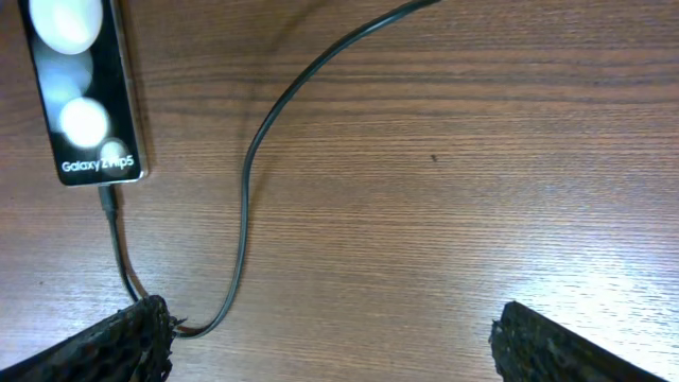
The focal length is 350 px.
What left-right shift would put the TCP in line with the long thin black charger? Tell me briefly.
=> Roughly 3.1 cm to the right for the long thin black charger.
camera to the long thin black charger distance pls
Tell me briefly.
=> That's 19.0 cm.
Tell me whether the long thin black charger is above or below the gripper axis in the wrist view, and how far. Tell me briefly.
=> Around 8.0 cm up, I think.
